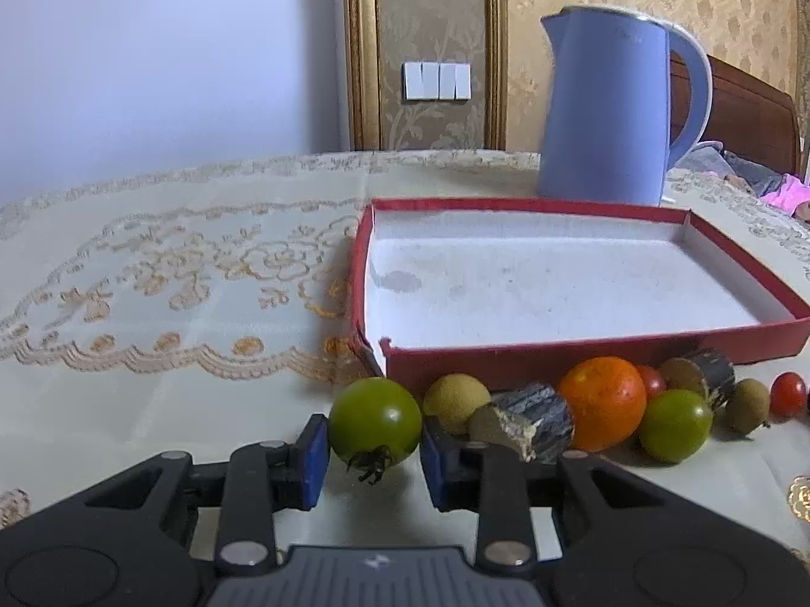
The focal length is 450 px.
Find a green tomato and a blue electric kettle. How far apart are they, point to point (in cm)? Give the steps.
Green tomato: at (375, 423), depth ≈ 13.5 cm
Blue electric kettle: at (615, 113), depth ≈ 37.2 cm
Offset in the image plane ≈ 33.6 cm
Depth offset = 37.2 - 13.5 = 23.7 cm
Distance = √(offset in the image plane² + depth offset²) = √(33.6² + 23.7²) = 41.1 cm
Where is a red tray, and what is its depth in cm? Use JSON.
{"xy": [572, 354], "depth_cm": 19.0}
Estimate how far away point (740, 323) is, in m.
0.251
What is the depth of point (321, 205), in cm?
45.2
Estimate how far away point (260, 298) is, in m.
0.293
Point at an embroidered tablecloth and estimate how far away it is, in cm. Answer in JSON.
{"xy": [150, 270], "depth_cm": 34.1}
